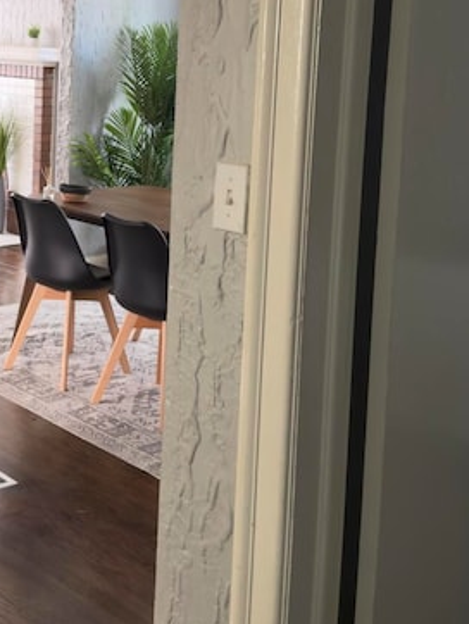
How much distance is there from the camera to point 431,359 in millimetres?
1840

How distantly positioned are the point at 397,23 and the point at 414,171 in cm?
24

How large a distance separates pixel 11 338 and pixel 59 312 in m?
0.48

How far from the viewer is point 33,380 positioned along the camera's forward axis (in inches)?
177

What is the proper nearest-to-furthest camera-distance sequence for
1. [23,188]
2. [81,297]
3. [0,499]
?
[0,499] → [81,297] → [23,188]

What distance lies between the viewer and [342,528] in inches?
70.3

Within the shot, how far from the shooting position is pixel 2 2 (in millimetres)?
7598

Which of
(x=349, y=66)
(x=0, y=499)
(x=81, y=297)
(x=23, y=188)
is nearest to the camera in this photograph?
(x=349, y=66)

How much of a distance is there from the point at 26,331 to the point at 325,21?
3.46 m

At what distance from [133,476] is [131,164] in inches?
133

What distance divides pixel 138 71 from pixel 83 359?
8.31ft

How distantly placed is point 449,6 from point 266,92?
0.37m

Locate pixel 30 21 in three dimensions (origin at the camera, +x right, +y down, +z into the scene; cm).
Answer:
(-151, -214, 762)

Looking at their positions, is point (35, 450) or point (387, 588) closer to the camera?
point (387, 588)

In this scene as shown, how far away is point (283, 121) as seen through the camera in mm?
1534

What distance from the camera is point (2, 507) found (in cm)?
334

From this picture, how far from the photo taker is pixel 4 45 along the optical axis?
24.3 feet

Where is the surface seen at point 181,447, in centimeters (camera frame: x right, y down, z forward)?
(-9, 22, 184)

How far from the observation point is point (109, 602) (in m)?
2.86

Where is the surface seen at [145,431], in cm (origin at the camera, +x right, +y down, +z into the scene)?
(-33, 43, 402)

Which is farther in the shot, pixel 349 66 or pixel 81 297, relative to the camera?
pixel 81 297

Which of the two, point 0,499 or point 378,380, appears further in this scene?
point 0,499

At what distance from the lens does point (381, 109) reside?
1.68 m
